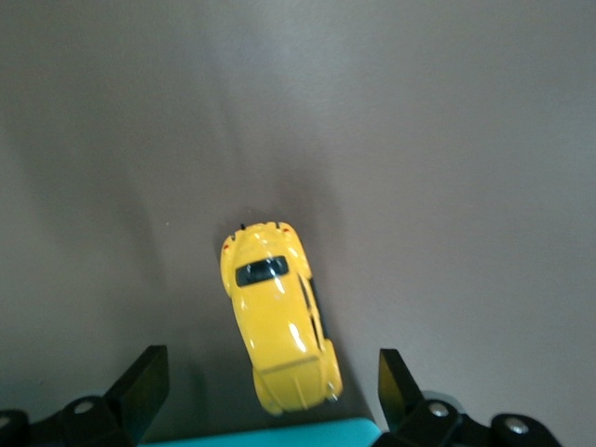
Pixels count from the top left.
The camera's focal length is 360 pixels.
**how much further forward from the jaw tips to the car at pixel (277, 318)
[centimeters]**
Approximately 1.2 centimeters.

